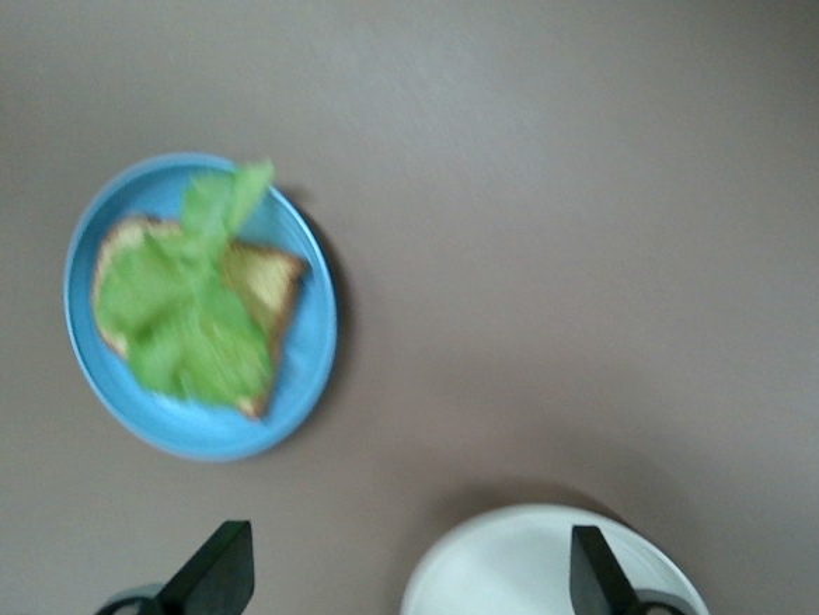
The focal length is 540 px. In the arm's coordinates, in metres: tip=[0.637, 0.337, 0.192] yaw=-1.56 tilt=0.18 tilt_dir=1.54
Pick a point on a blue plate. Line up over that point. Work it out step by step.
Blue plate: pixel (306, 368)
Going straight down, the gripper lands at: (485, 399)
Error right in the picture ≈ -0.118 m
Error up in the picture ≈ 0.020 m
Picture right, in the arm's axes = (cos(yaw), sin(yaw)) = (cos(-1.56), sin(-1.56)) = (0.011, -1.000)
Picture up, in the arm's axes = (-sin(yaw), cos(yaw)) = (1.000, 0.011)
Move = error right * picture right + error up * picture up = -0.118 * (0.011, -1.000) + 0.020 * (1.000, 0.011) = (0.019, 0.118) m
Goal = tip + move = (0.637, 0.337) + (0.019, 0.118) = (0.656, 0.455) m
Distance to move = sqrt(0.019^2 + 0.118^2) = 0.120 m
Lined up to begin with (within 0.02 m)? 0.120 >= 0.02, so no
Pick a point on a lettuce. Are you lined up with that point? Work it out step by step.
Lettuce: pixel (183, 302)
Going straight down, the gripper lands at: (485, 399)
Error right in the picture ≈ -0.185 m
Error up in the picture ≈ 0.066 m
Picture right, in the arm's axes = (cos(yaw), sin(yaw)) = (cos(-1.56), sin(-1.56)) = (0.011, -1.000)
Picture up, in the arm's axes = (-sin(yaw), cos(yaw)) = (1.000, 0.011)
Move = error right * picture right + error up * picture up = -0.185 * (0.011, -1.000) + 0.066 * (1.000, 0.011) = (0.064, 0.186) m
Goal = tip + move = (0.637, 0.337) + (0.064, 0.186) = (0.701, 0.523) m
Distance to move = sqrt(0.064^2 + 0.186^2) = 0.197 m
Lined up (within 0.02 m)? 0.197 >= 0.02, so no
